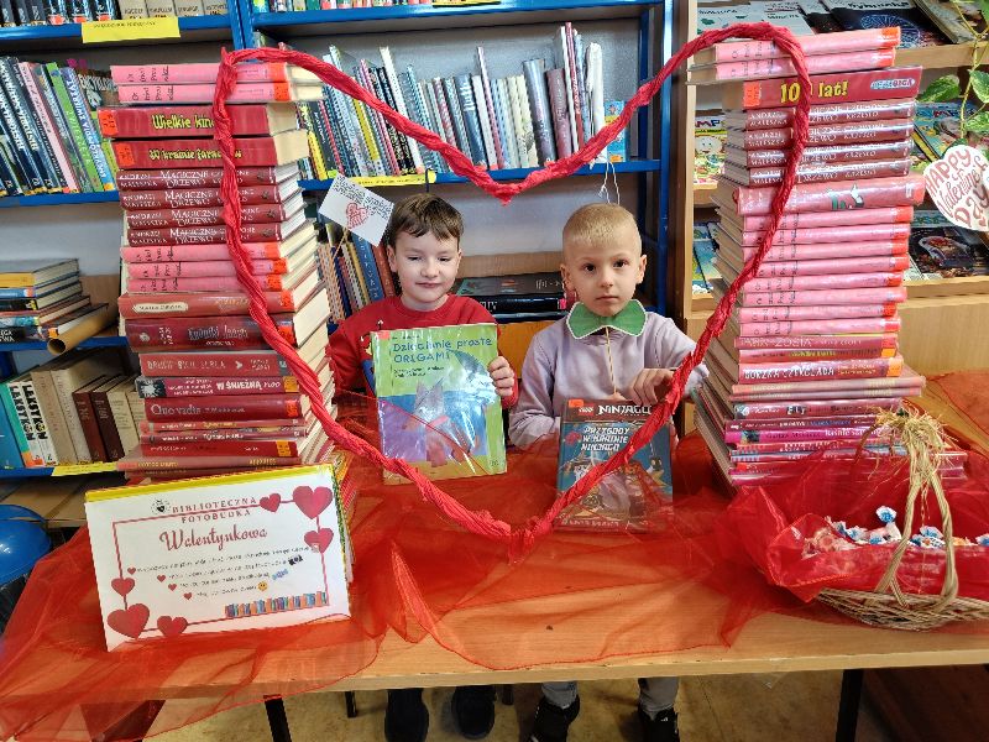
d_depth(the white book at column 401, row 105, the surface at column 482, row 486) (m): 0.80
depth at the green bow tie (m): 1.44
the red braided rope compared to the hanging paper tag at column 130, row 30, nearer: red braided rope
range to the surface at column 434, row 438 (m): 1.26
camera proximity the surface at column 721, row 627 vs the surface at column 56, row 22: surface at column 721, row 627
